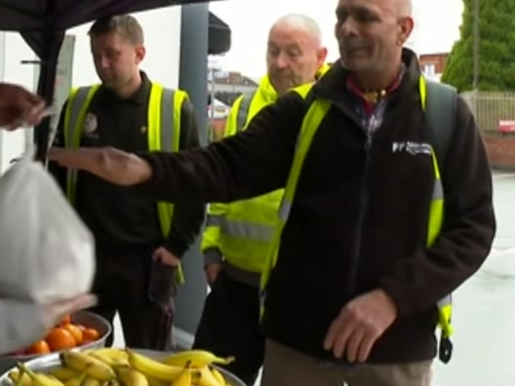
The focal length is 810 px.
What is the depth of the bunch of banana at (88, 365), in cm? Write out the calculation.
Edges: (60, 353), (116, 377)
Physical span ~ 12.2 cm
Apparent span = sqrt((116 - 60)**2 + (377 - 353)**2) = 61 px
Depth = focal length * physical span / apparent span = 810 * 12.2 / 61 = 162.0 cm
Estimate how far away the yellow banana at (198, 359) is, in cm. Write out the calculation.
Edges: (163, 359), (233, 359)
Physical span ~ 14.7 cm
Apparent span = 233 - 163 = 70 px
Depth = focal length * physical span / apparent span = 810 * 14.7 / 70 = 170.1 cm
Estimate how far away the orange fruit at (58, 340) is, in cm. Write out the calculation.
Edges: (45, 339), (75, 339)
Physical span ~ 6.7 cm
Apparent span = 75 - 45 = 30 px
Depth = focal length * physical span / apparent span = 810 * 6.7 / 30 = 180.9 cm
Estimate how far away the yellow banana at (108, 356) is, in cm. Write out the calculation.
Edges: (89, 355), (127, 355)
Physical span ~ 7.9 cm
Apparent span = 127 - 89 = 38 px
Depth = focal length * physical span / apparent span = 810 * 7.9 / 38 = 168.4 cm
